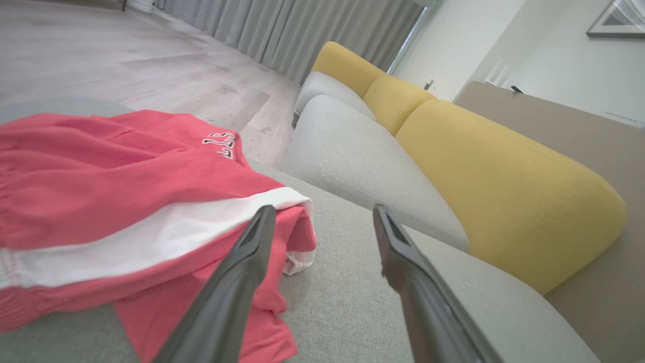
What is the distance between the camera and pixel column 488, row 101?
1.483 meters
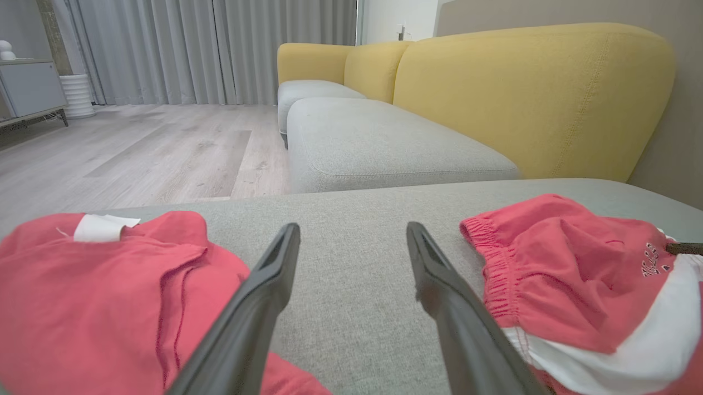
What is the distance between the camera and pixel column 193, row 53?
2.963 meters
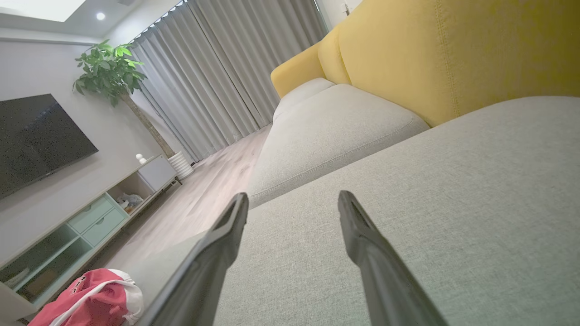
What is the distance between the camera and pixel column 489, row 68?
0.443 meters
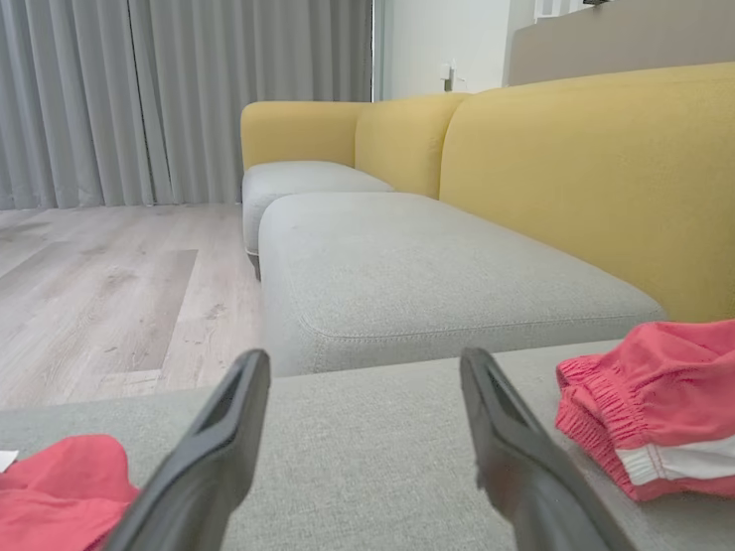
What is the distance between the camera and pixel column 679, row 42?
1.132 meters
